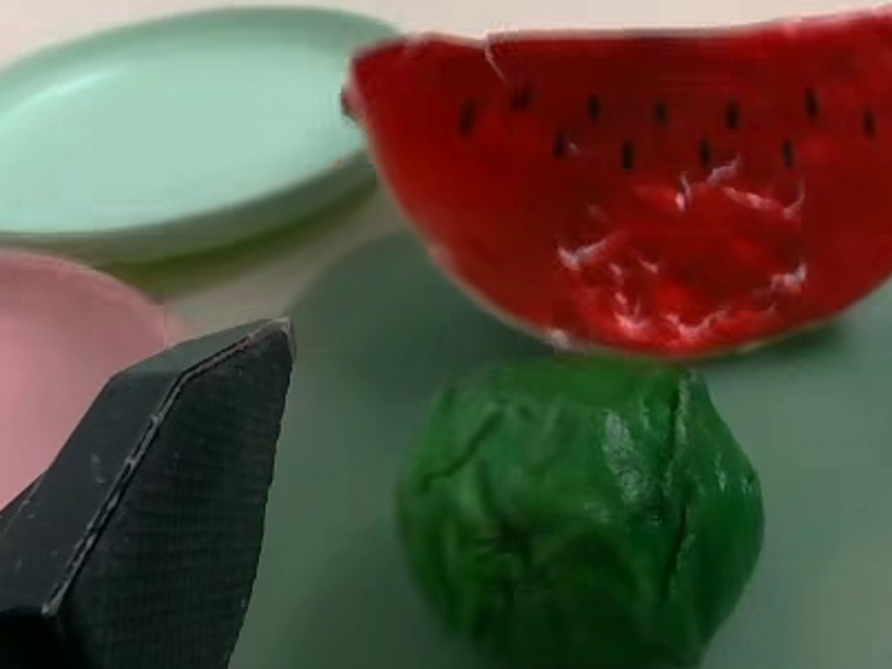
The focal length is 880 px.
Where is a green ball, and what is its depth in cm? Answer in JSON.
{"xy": [585, 508], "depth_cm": 12.8}
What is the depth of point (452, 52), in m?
0.194
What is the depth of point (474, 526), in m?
0.131
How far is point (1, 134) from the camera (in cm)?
36.0
